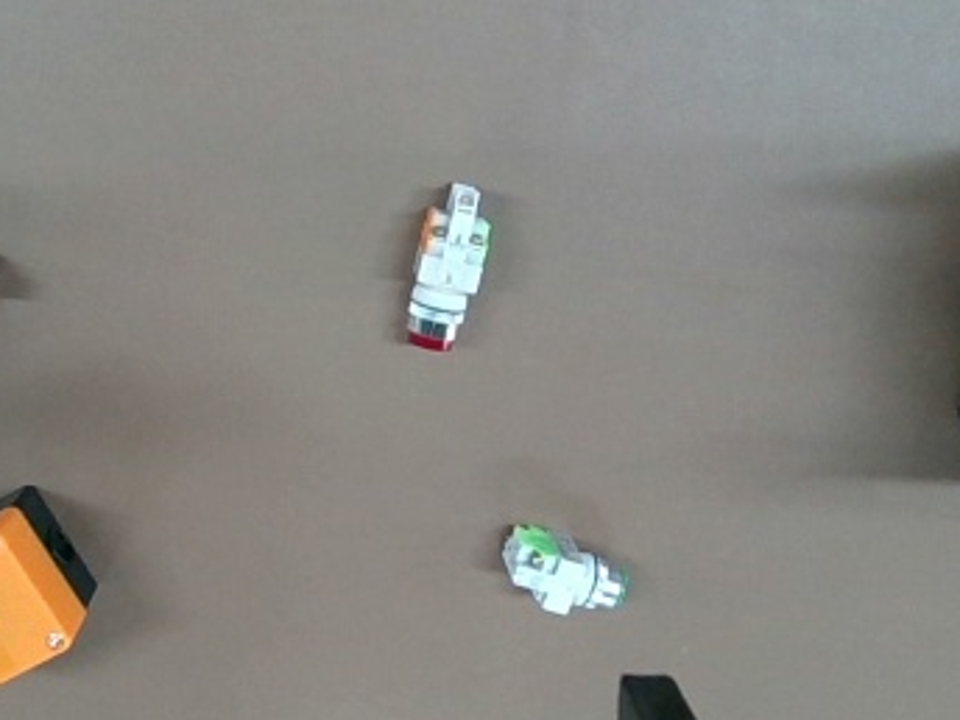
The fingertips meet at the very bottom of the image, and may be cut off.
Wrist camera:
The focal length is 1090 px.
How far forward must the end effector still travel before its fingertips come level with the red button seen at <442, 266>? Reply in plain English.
Only counting the approach direction, the red button seen at <442, 266> is forward of the fingertip plane by 0.367 m.

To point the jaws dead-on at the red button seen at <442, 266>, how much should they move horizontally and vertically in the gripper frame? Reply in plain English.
The sideways and vertical offset from the gripper's axis to the red button seen at <442, 266> is 0.043 m right and 0.045 m up.

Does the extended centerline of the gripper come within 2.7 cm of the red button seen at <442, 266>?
Nope.

